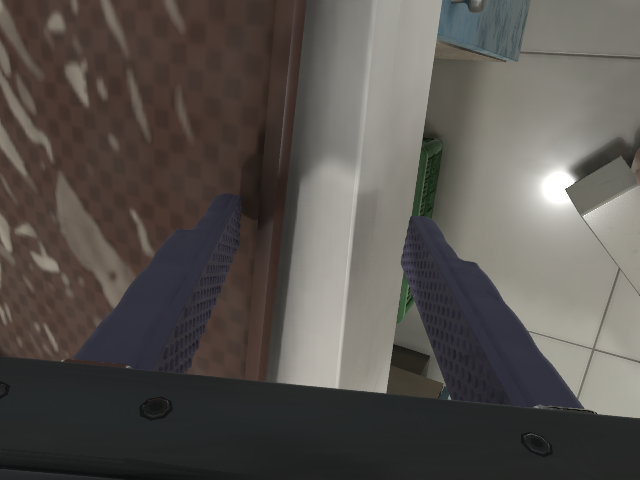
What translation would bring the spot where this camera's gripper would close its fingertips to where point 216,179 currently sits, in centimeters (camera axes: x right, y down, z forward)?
(-5.2, -2.5, 1.9)

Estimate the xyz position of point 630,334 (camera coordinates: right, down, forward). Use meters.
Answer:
(0.665, 0.202, 0.995)

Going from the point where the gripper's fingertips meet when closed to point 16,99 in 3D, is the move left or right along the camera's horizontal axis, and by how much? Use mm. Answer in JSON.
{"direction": "left", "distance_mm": 184}

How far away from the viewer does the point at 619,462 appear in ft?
0.23

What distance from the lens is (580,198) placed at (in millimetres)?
843

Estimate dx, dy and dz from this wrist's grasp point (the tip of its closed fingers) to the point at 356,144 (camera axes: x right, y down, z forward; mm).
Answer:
(14, -35, -16)

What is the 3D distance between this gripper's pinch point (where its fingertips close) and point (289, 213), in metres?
0.02

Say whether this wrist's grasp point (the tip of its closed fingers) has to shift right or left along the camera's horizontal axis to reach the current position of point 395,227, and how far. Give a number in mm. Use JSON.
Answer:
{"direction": "right", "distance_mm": 42}

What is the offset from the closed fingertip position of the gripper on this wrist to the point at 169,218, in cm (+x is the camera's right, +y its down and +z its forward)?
(-8.3, -0.7, 4.2)

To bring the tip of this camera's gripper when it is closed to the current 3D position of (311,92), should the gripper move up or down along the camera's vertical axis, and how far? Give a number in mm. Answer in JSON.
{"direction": "up", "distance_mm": 58}

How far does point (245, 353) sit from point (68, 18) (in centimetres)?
19.9

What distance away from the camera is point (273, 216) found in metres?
0.20

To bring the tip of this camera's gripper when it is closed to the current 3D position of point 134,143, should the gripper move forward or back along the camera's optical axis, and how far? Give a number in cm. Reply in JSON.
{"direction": "forward", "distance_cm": 3.7}

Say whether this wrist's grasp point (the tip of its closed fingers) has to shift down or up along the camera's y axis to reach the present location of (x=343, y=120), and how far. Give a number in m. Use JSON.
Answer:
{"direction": "up", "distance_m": 0.045}

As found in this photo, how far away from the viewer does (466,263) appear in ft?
0.53

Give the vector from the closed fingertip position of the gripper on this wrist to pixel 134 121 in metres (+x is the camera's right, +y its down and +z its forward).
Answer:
(-0.098, -0.057, 0.033)

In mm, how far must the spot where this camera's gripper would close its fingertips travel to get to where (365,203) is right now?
23

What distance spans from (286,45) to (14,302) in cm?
30.7

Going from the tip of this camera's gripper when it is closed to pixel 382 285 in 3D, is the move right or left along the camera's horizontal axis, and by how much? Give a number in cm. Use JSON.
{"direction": "right", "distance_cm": 3.5}

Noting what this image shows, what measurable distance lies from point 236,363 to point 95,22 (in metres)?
0.19
